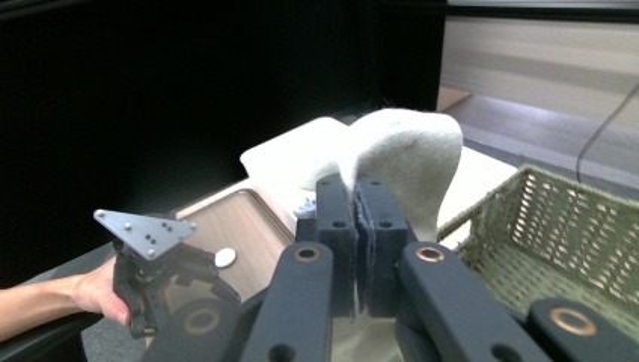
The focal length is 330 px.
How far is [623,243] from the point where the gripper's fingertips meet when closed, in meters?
0.35

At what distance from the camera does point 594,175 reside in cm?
136.2

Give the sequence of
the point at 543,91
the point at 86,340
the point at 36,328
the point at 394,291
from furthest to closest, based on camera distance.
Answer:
the point at 543,91 → the point at 86,340 → the point at 36,328 → the point at 394,291

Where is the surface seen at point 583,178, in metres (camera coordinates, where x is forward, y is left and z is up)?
(1.356, -1.108, 0.004)

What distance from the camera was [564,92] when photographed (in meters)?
1.33

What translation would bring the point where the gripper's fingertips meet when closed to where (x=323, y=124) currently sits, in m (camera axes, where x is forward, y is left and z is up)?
(0.541, 0.000, 0.117)

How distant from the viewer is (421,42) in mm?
1347

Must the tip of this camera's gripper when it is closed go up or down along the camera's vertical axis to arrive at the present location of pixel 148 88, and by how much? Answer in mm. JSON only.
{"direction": "up", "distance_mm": 332}

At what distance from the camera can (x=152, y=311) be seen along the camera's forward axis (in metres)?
0.33

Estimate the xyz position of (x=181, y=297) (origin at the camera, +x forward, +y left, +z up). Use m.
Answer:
(0.454, 0.191, -0.165)

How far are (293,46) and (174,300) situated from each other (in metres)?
1.18

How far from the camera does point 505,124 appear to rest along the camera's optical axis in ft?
5.91

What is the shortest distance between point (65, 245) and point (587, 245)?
1578 millimetres

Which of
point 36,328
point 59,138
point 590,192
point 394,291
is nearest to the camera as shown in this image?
point 394,291

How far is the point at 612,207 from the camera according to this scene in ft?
1.01

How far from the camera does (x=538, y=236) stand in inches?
15.31

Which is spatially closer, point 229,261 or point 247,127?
point 229,261

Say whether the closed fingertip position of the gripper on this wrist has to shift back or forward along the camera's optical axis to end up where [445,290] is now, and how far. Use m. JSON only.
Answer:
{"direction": "back", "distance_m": 0.054}

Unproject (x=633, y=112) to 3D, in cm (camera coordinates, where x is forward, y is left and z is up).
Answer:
(118.1, -114.2, 24.4)

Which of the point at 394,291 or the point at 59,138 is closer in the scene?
the point at 394,291

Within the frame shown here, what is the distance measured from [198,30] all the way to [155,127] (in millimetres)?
387

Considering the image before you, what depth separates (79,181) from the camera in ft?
3.87

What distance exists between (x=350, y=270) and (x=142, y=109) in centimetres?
130.5

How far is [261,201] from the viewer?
1.967 feet

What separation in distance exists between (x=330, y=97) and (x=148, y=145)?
83.3cm

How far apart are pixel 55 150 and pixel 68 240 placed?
38.1 cm
